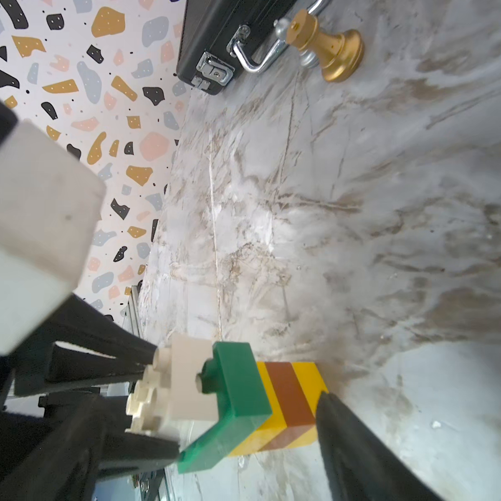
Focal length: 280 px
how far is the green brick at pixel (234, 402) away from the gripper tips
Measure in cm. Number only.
2.1
